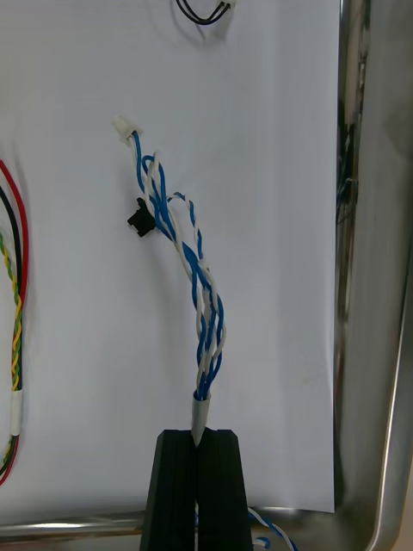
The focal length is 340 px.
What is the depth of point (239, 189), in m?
0.131
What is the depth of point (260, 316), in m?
0.146
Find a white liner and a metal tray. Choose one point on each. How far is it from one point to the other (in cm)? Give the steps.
White liner: at (77, 259), depth ≈ 13.8 cm
Metal tray: at (379, 275), depth ≈ 12.4 cm
Offset across the image ≈ 11.5 cm
Depth offset = 13.8 − 12.4 = 1.4 cm
Distance = √(offset across the image² + depth offset²) = √(11.5² + 1.4²) = 11.6 cm
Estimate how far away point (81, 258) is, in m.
0.138
